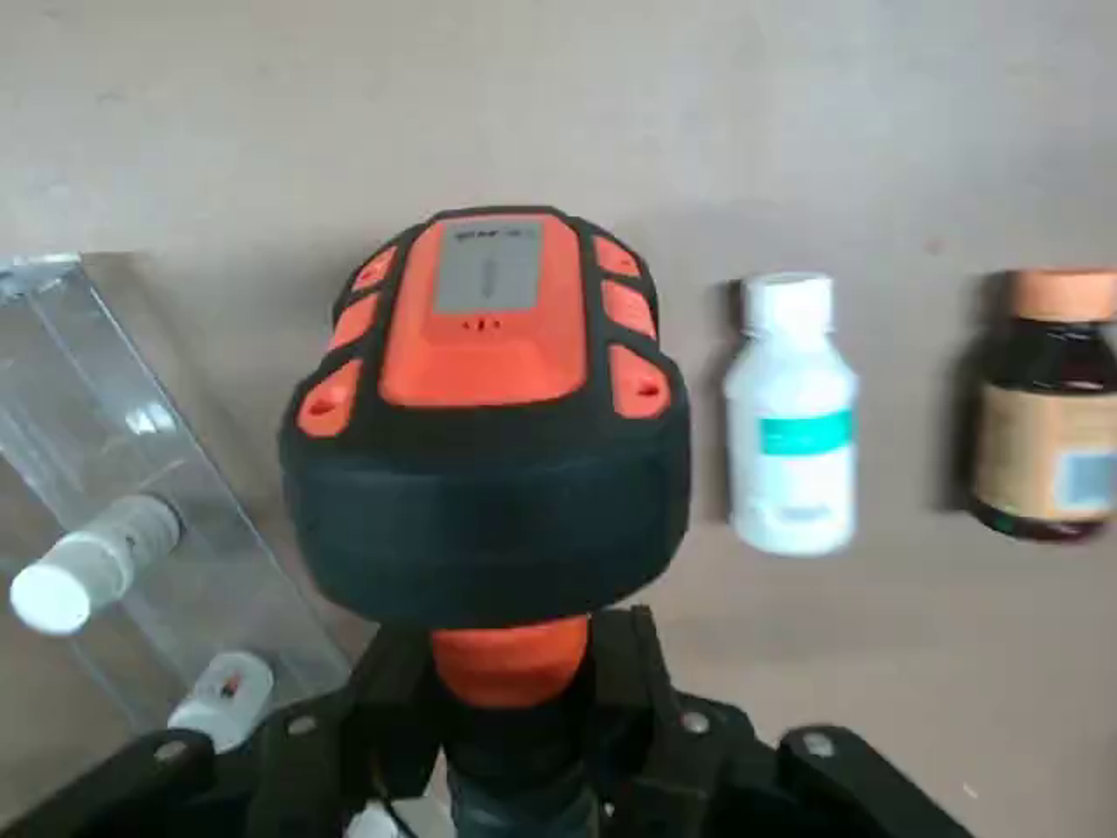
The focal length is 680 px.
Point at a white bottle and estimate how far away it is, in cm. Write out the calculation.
Pixel: (789, 388)
Endpoints: (728, 414), (854, 414)
Size in the image = 854 − 728 = 126 px
Actual size ≈ 4.3 cm
Depth = focal length × actual size / size in the image = 680 × 4.3 / 126 = 23.2 cm
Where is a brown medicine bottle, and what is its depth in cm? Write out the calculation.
Pixel: (1044, 472)
Endpoints: (1044, 271), (1044, 540)
Size in the image = 540 − 271 = 269 px
Actual size ≈ 9.8 cm
Depth = focal length × actual size / size in the image = 680 × 9.8 / 269 = 24.8 cm
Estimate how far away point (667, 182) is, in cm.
24.1
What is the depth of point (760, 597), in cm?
29.6
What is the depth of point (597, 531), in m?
0.078
